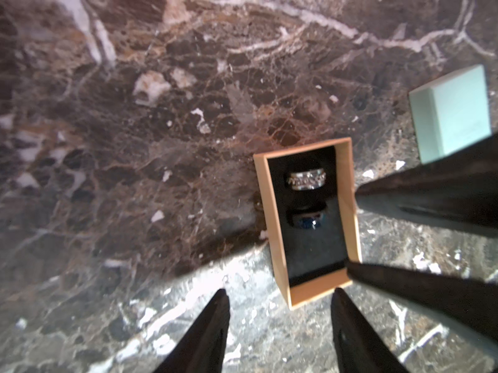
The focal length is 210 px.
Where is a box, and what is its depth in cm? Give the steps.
Position in the image: (448, 104)
Endpoints: (413, 121), (488, 107)
Span in pixels = √((488 − 413)² + (121 − 107)²) = 76 px
Real span ≈ 5.4 cm
Depth = focal length × real span / span in pixels = 210 × 5.4 / 76 = 14.9 cm
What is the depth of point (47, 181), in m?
0.09
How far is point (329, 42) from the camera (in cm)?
12.3
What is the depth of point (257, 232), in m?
0.12
